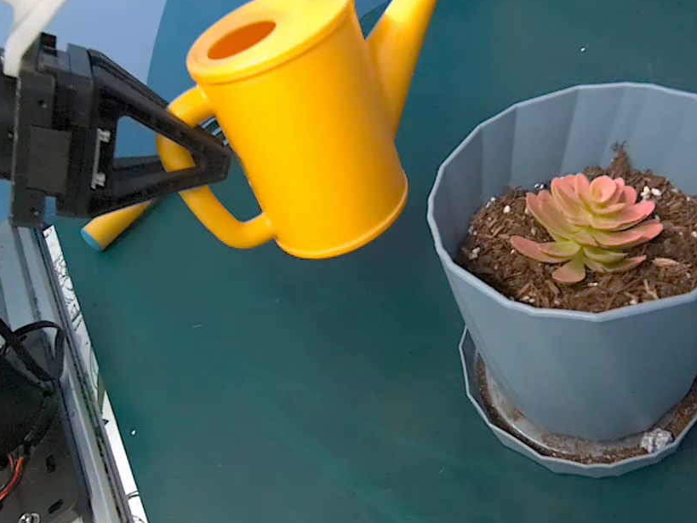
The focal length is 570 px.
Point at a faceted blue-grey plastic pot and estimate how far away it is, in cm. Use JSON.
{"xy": [592, 375], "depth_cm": 24.1}
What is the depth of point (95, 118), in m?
0.268
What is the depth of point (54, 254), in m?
0.586
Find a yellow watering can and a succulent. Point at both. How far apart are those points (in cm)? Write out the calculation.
Yellow watering can: pixel (303, 91), depth: about 26.6 cm
Succulent: pixel (592, 215), depth: about 27.0 cm
Offset across the image: about 14.6 cm
Depth offset = 27.0 - 26.6 = 0.4 cm
Total distance = sqrt(offset across the image^2 + depth offset^2) = sqrt(14.6^2 + 0.4^2) = 14.6 cm
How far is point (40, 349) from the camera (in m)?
0.486
